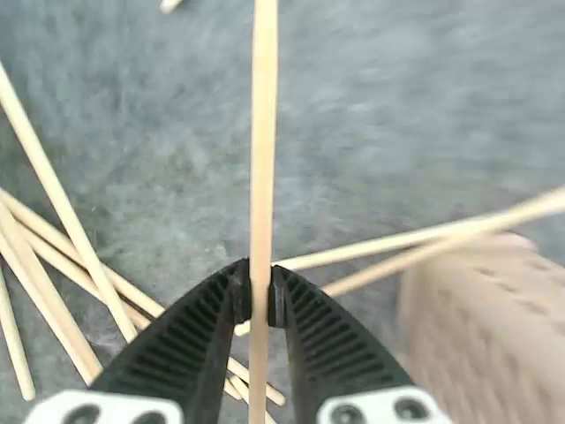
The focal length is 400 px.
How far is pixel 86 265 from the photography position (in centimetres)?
19.2

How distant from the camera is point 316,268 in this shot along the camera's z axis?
0.738 feet

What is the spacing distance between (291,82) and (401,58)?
0.059m

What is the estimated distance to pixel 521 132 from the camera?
0.759 ft

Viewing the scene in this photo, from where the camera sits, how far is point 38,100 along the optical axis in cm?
17.4

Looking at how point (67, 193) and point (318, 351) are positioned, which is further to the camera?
point (67, 193)

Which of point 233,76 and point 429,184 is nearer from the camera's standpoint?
point 233,76

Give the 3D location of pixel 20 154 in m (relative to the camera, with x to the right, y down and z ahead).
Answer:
(-0.114, -0.023, 0.177)

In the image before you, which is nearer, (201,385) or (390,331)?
(201,385)

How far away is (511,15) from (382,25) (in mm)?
74

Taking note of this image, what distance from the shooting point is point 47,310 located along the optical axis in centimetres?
19.7

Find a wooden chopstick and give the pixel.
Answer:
[263,132]

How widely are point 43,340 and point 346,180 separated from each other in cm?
17.6

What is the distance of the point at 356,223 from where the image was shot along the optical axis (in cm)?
22.5

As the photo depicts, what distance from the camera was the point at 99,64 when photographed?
0.575 ft

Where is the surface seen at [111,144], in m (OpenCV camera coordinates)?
(-0.077, -0.029, 0.186)

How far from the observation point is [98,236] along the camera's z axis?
0.196 meters

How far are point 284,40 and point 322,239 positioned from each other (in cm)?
10.4
